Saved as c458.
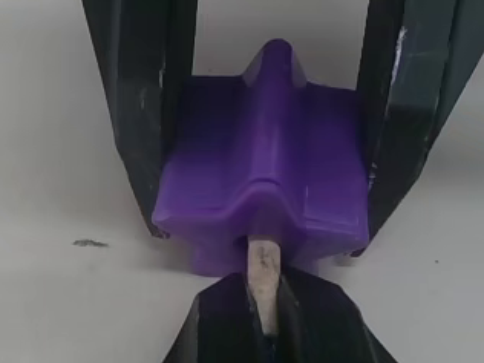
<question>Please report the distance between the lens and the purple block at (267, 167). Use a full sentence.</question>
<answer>The purple block at (267, 167) appears at a camera distance of 8.7 cm.</answer>
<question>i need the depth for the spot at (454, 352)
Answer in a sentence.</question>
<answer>The camera's distance to the spot at (454, 352) comes out to 10.2 cm.</answer>
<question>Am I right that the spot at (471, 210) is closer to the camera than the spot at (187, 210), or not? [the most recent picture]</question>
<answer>No.</answer>
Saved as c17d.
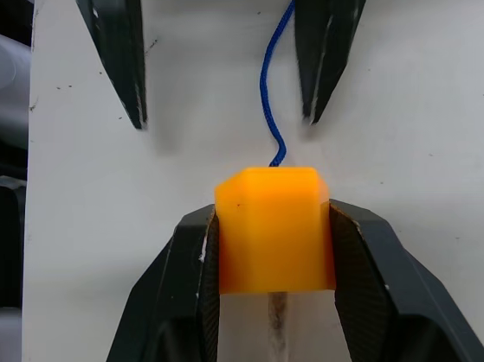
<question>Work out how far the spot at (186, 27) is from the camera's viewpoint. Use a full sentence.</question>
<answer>Measured from the camera, the spot at (186, 27) is 12.9 cm away.</answer>
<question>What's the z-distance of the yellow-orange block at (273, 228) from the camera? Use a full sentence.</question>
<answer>The distance from the camera to the yellow-orange block at (273, 228) is 8.0 cm.</answer>
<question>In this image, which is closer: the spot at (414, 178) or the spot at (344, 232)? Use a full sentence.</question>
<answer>From the camera's viewpoint, the closer of the spot at (414, 178) and the spot at (344, 232) is the spot at (344, 232).</answer>
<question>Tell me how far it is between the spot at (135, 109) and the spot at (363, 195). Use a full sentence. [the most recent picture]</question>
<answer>As the crow flies, the spot at (135, 109) to the spot at (363, 195) is 7.3 cm.</answer>
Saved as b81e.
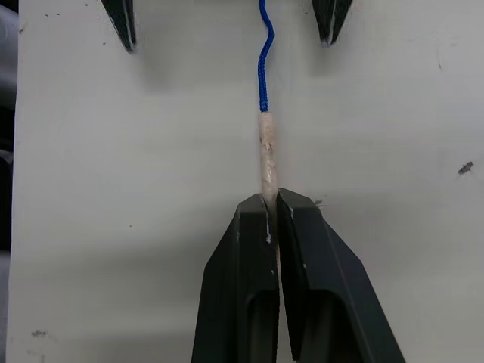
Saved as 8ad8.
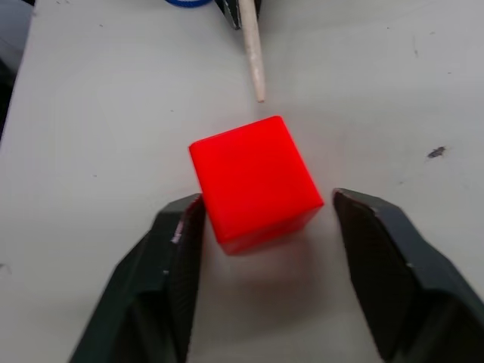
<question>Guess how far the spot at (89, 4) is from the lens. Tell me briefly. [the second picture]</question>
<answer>The spot at (89, 4) sits 8.1 cm from the camera.</answer>
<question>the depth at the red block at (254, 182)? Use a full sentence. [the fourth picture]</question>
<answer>As far as I can tell, the red block at (254, 182) is 7.8 cm from the camera.</answer>
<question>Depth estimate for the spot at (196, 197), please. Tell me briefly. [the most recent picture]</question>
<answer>The camera depth at the spot at (196, 197) is 9.5 cm.</answer>
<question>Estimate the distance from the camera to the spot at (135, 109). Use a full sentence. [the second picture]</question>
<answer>The distance between the lens and the spot at (135, 109) is 9.4 cm.</answer>
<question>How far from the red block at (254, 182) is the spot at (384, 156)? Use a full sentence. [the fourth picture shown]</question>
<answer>The actual distance between the spot at (384, 156) and the red block at (254, 182) is close to 5.4 cm.</answer>
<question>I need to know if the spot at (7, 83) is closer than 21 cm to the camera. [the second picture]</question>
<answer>No.</answer>
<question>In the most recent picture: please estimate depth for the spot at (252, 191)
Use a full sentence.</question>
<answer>The estimated depth of the spot at (252, 191) from the camera is 7.7 cm.</answer>
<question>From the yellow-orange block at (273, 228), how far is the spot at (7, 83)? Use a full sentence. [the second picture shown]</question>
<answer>The straight-line distance between the yellow-orange block at (273, 228) and the spot at (7, 83) is 27.6 cm.</answer>
